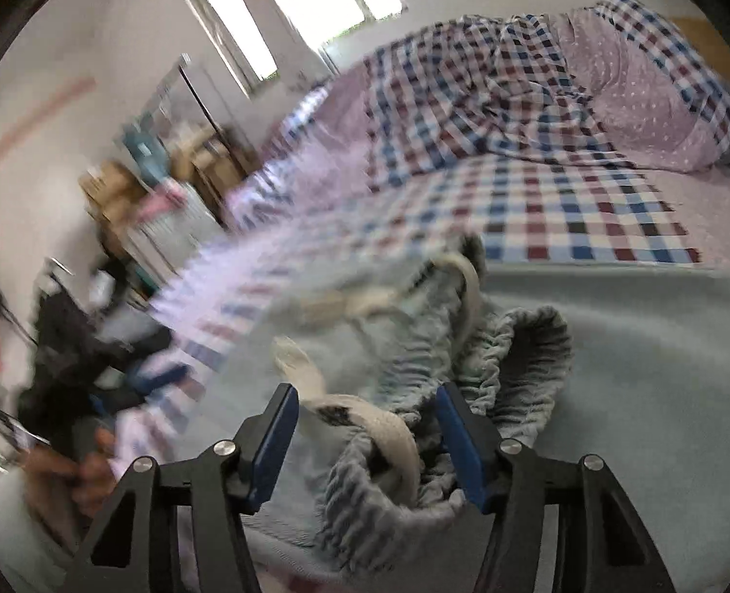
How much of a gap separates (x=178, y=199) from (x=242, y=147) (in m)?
0.522

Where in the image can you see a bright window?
[302,19]

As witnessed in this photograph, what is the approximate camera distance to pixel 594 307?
0.190 metres

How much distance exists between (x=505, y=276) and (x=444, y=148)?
1.288ft

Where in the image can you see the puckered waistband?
[474, 401]

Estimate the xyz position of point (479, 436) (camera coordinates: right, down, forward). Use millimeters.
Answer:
(34, 41, 77)

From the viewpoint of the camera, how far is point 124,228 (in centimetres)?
120.7

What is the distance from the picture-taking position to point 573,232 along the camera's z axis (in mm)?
260

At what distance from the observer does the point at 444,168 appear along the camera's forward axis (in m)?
0.530

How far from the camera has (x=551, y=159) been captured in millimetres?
399

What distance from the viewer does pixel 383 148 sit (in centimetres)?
61.6

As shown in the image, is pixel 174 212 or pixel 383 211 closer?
pixel 383 211

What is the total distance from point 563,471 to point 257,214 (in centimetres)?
83.7

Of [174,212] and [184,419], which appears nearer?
[184,419]

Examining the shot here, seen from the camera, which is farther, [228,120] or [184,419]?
[228,120]

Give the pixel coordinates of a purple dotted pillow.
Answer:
(640,101)

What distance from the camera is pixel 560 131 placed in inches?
15.79

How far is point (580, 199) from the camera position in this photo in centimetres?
29.6

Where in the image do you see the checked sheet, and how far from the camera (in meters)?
(566, 207), 0.297 meters

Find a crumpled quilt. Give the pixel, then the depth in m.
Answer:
[495,88], 0.493 m

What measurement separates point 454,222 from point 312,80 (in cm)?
106.7

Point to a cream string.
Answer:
[397, 440]

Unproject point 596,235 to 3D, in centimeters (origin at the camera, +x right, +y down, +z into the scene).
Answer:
(24.5, -6.9, 24.3)
